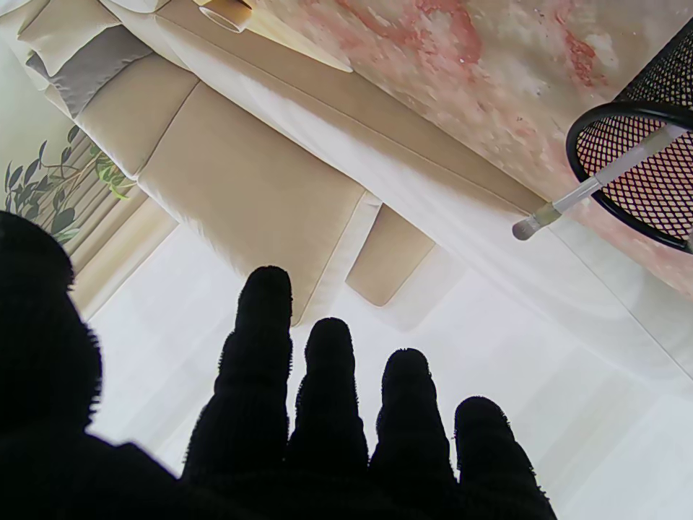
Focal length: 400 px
<question>From the camera, how far is the spot at pixel column 263, row 49? I need it in mm.</question>
<answer>683 millimetres</answer>
<question>please estimate depth for the spot at pixel column 485, row 317
I need it in mm.</question>
<answer>502 millimetres</answer>
<question>Determine the distance from the spot at pixel column 485, row 317 to the spot at pixel column 528, row 85. I need it in mm.</question>
<answer>264 millimetres</answer>
<question>Which of the two, the spot at pixel column 106, row 167 or the spot at pixel column 666, row 137, is further from the camera?</question>
<answer>The spot at pixel column 106, row 167</answer>
<question>what is the distance from camera to the spot at pixel column 302, row 272 minus the distance to the spot at pixel column 528, row 85
I need it in mm.</question>
<answer>196 millimetres</answer>
<question>What's the spatial distance between the spot at pixel column 666, row 137 and the spot at pixel column 302, row 272? I need it in mm.</question>
<answer>430 millimetres</answer>
<question>What's the distance between the spot at pixel column 263, row 49 and the spot at pixel column 106, row 167? I need it in mm.</question>
<answer>351 millimetres</answer>
